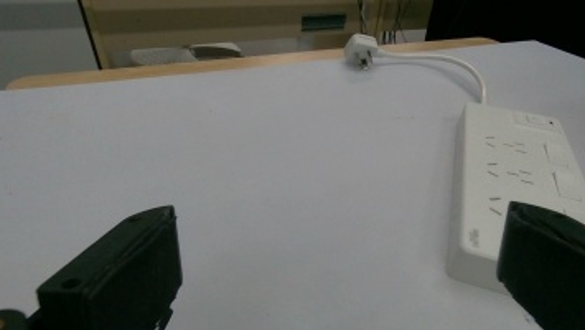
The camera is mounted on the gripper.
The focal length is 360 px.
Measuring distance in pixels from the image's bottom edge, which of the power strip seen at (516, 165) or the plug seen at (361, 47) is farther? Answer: the plug
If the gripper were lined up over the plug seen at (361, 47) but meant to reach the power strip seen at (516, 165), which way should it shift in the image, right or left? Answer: right
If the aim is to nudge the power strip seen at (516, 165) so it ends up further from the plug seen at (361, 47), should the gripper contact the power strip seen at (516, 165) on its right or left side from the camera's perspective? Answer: left
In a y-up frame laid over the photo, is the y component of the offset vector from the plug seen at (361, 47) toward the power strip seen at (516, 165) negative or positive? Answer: negative
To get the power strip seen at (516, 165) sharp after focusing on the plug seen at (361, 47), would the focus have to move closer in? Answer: yes
